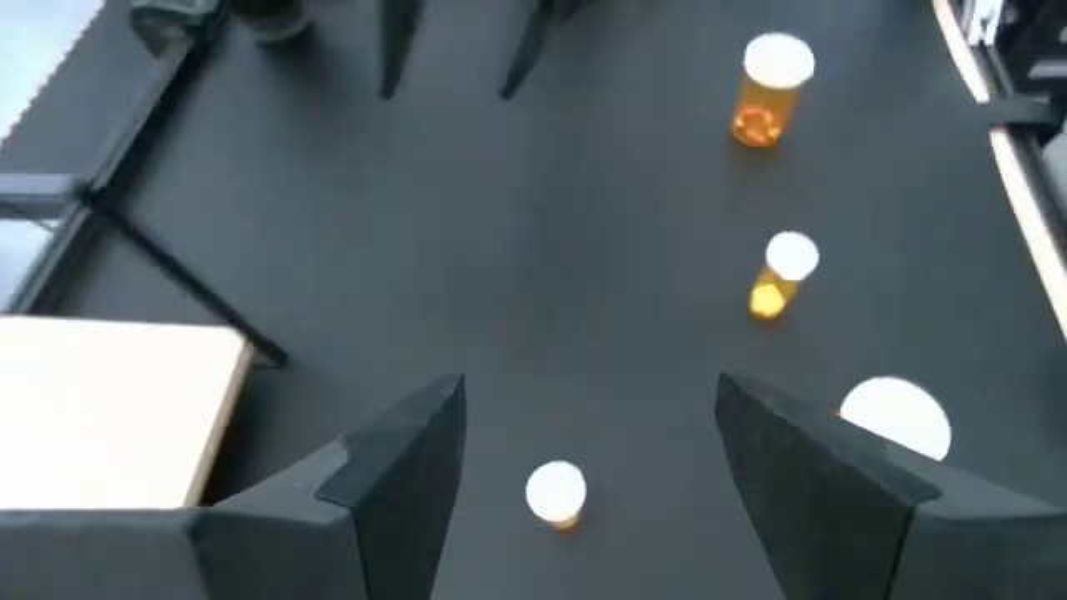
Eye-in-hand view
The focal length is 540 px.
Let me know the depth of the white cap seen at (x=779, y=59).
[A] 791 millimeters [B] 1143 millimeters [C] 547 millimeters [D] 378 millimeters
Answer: [D] 378 millimeters
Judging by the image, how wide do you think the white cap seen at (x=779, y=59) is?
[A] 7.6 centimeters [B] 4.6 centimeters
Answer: [B] 4.6 centimeters
